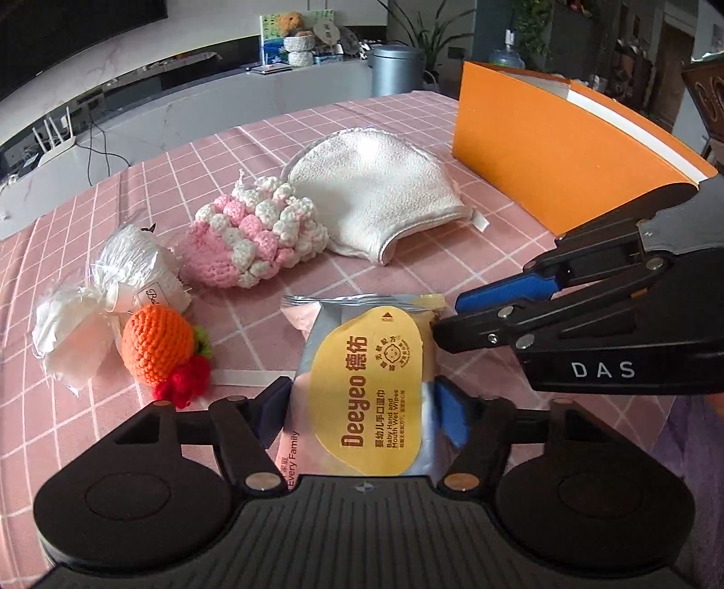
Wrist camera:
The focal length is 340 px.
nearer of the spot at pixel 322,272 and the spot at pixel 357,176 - the spot at pixel 322,272
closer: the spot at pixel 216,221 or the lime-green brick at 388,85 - not in view
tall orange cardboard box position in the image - 543,150
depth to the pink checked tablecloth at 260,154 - 35.7 centimeters
